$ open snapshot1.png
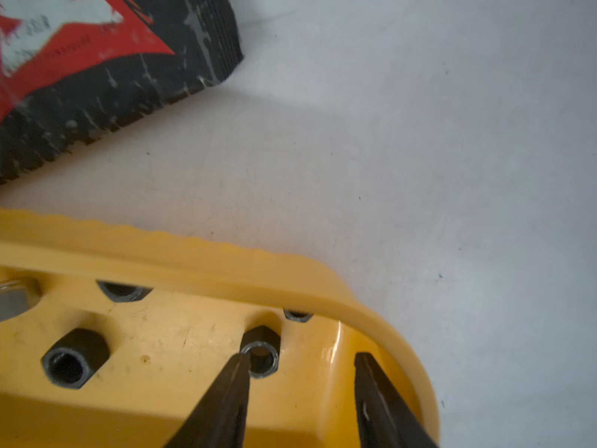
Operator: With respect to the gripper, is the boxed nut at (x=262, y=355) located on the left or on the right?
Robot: Left
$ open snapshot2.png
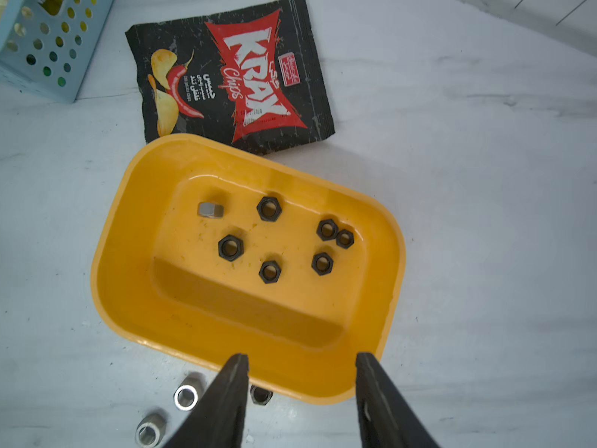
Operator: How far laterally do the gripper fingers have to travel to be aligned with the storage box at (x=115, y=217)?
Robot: Left: 15.4 cm
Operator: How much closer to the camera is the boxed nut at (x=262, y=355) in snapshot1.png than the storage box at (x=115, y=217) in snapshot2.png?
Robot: 7.2 cm
